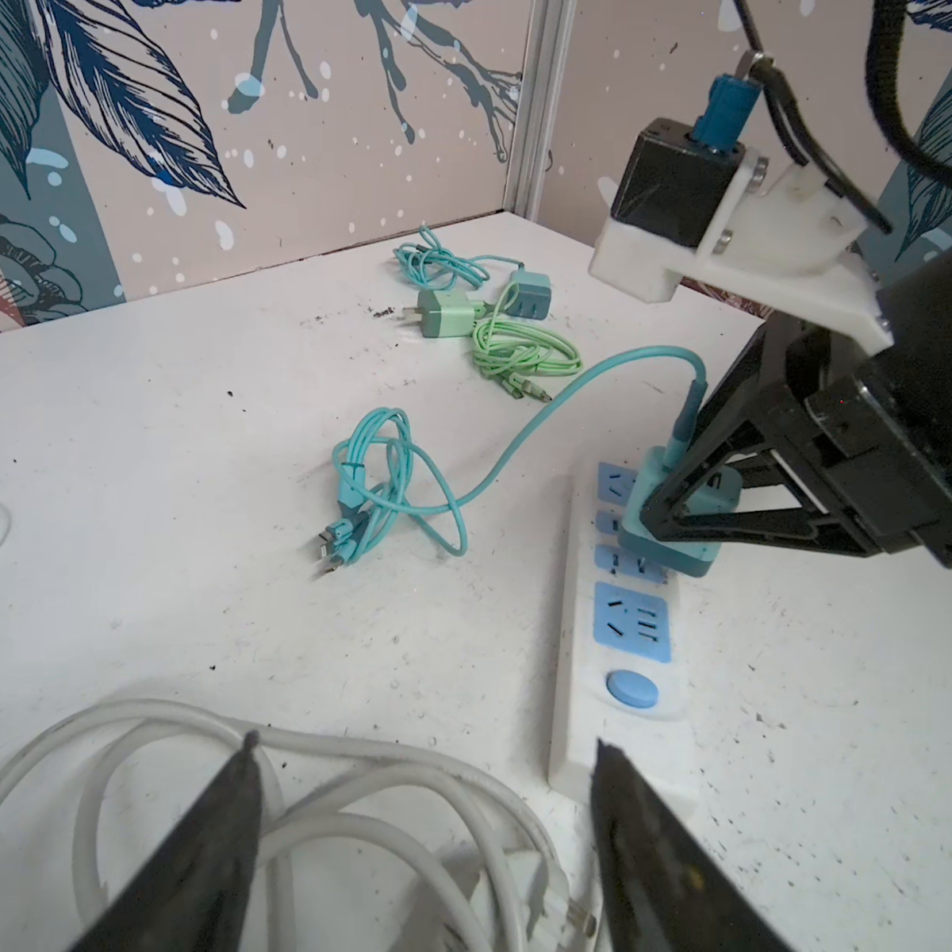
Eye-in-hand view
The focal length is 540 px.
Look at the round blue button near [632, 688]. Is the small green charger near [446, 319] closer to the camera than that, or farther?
farther
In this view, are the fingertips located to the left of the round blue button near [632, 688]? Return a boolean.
true
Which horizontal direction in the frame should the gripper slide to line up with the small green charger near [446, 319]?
right
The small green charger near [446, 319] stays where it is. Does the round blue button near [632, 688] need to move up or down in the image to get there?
up
